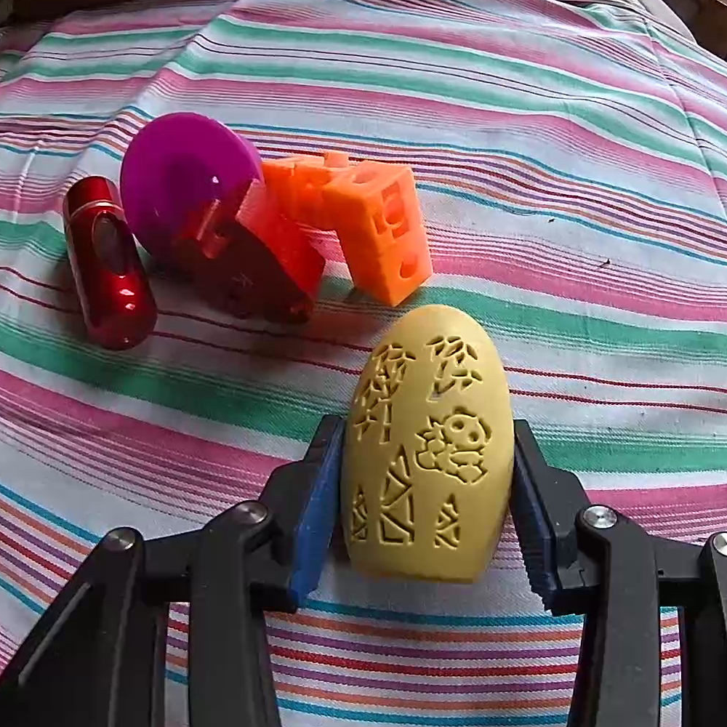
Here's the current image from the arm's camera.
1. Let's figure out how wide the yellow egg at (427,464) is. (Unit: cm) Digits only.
3.9
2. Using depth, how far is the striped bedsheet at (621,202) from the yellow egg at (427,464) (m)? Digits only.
0.155
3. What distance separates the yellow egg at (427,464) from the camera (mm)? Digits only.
93
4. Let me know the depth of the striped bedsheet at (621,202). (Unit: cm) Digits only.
18.7
